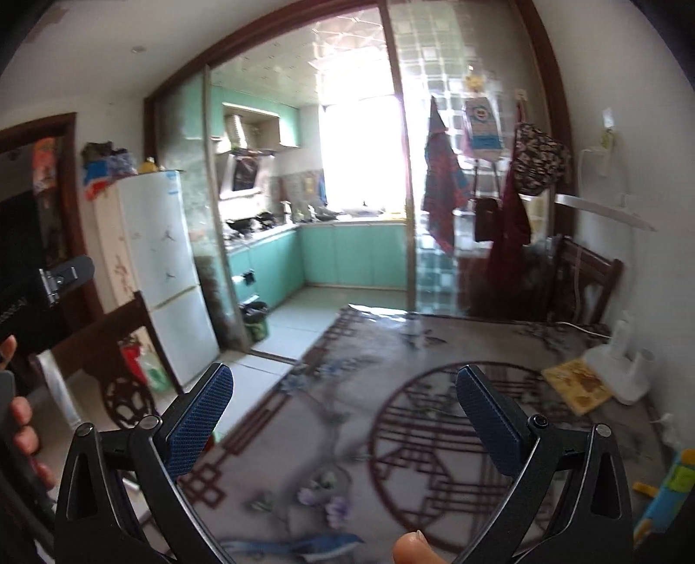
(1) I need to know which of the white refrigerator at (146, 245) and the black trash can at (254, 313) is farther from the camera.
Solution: black trash can
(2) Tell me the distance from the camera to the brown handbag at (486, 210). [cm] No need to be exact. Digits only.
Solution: 96
